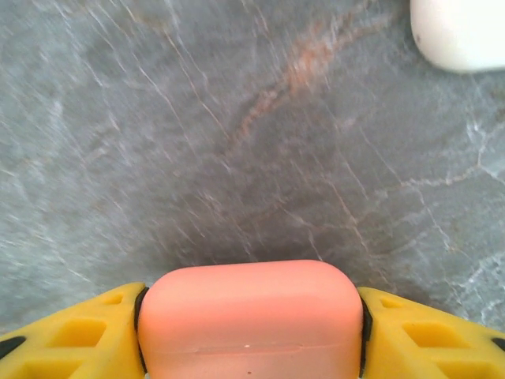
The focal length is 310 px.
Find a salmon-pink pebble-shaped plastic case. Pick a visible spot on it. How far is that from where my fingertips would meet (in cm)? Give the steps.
Where the fingertips would meet: pixel (256, 303), depth ≈ 9.3 cm
Salmon-pink pebble-shaped plastic case: pixel (272, 320), depth ≈ 7.2 cm
Ahead = object depth − fingertip depth = 7.2 − 9.3 = -2.1 cm
Right of the fingertips ≈ 0.4 cm
Down from the fingertips ≈ -0.4 cm
Total distance = √(ahead² + right² + down²) = √((-2.1)² + 0.4² + (-0.4)²) = 2.2 cm
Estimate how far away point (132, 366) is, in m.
0.072
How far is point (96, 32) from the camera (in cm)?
9.4
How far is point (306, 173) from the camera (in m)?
0.096
